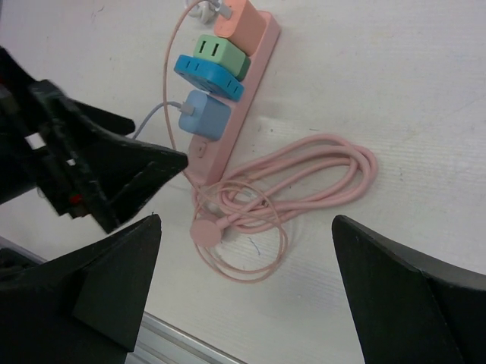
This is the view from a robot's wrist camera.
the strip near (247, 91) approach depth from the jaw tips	208 mm.
